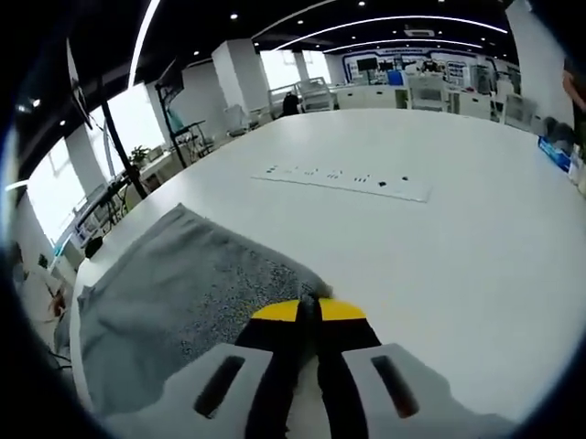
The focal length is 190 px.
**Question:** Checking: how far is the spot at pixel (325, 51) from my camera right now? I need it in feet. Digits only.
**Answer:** 16.4

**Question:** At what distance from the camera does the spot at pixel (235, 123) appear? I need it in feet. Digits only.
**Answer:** 9.7

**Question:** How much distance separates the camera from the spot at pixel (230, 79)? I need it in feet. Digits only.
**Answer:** 10.9

